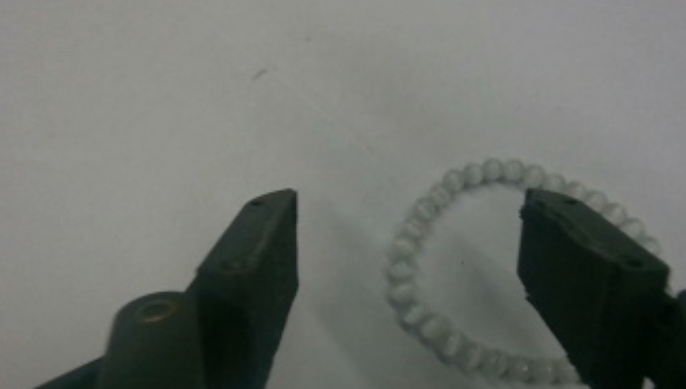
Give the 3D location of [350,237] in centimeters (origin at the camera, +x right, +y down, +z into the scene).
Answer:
(0.2, 1.2, 12.4)

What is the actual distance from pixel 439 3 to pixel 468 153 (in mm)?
53

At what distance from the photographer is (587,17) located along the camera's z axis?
0.462 feet

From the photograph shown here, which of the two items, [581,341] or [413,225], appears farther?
[413,225]

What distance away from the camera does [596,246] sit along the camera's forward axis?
70 millimetres

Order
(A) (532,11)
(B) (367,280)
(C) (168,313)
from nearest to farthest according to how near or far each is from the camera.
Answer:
(C) (168,313) < (B) (367,280) < (A) (532,11)

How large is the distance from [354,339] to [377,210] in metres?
0.03

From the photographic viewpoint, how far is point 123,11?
15.4 centimetres

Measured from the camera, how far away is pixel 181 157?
0.14 metres

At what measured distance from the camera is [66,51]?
0.15 meters

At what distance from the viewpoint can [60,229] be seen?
131 mm

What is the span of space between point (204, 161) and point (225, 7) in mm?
54

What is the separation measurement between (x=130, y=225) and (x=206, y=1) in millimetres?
77

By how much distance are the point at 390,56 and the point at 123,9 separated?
89 millimetres

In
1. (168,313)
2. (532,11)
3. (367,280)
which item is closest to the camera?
(168,313)

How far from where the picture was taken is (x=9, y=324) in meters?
0.12

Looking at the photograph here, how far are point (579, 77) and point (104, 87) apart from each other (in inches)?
5.69

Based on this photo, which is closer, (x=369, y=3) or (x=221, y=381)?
(x=221, y=381)

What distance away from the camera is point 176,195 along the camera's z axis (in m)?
0.13

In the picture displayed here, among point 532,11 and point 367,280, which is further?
point 532,11

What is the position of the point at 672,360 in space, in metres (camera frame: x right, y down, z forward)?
(0.045, 0.023, 0.059)

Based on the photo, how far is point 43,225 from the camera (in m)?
0.13

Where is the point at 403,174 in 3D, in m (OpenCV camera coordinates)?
(0.017, -0.006, 0.129)
